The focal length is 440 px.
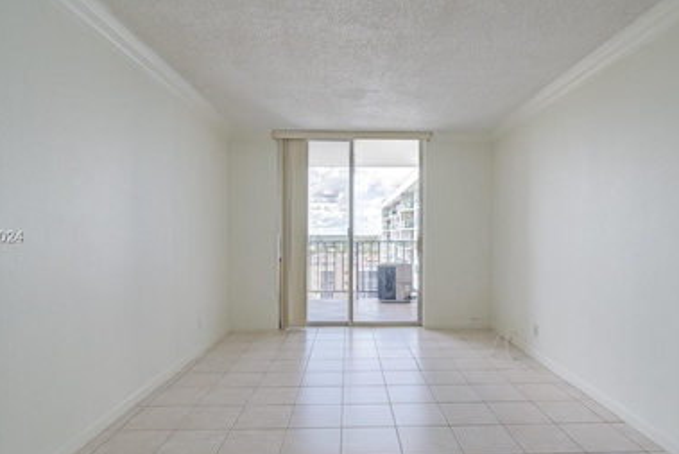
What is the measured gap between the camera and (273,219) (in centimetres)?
554

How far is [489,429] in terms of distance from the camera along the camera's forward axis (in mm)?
2616

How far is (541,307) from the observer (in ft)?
13.2

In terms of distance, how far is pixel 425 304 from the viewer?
549 cm

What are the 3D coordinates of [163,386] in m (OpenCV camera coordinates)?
(-1.37, 1.27, 3.52)

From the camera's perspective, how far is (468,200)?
5.49 meters

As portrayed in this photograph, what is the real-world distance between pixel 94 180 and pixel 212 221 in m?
2.28

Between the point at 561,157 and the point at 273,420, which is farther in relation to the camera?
the point at 561,157

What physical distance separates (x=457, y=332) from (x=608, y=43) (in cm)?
357

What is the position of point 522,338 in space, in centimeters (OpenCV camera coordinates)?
(196, 119, 447)

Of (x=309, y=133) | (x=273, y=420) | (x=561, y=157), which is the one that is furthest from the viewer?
(x=309, y=133)

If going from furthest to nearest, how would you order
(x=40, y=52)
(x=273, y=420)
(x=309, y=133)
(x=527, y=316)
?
(x=309, y=133) → (x=527, y=316) → (x=273, y=420) → (x=40, y=52)

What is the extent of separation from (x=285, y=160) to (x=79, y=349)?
3492mm

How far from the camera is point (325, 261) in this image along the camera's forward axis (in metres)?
8.74

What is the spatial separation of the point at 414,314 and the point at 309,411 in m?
4.01

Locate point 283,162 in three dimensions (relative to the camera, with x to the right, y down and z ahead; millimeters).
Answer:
(-666, -796, 5547)

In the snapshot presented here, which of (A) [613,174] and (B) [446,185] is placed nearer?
(A) [613,174]

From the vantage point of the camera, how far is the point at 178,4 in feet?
8.30

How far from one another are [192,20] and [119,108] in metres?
0.76

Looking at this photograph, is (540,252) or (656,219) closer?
(656,219)

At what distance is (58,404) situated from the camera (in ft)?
7.63

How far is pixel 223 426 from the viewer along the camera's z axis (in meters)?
2.78

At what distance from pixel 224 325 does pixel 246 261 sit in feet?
2.71
